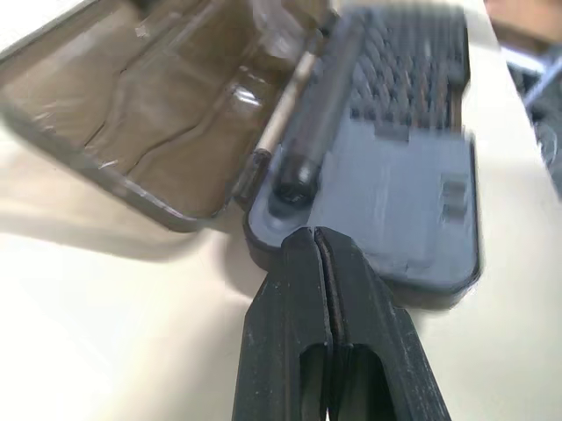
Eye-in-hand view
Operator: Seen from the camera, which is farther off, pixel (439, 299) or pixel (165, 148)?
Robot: Pixel (165, 148)
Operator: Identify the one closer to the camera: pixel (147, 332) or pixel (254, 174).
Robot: Pixel (147, 332)
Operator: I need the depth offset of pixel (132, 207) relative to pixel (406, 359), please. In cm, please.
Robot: About 5.8 centimeters
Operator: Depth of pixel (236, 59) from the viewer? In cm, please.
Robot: About 16.9 centimeters
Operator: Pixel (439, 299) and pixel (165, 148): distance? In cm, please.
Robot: About 10.3 centimeters
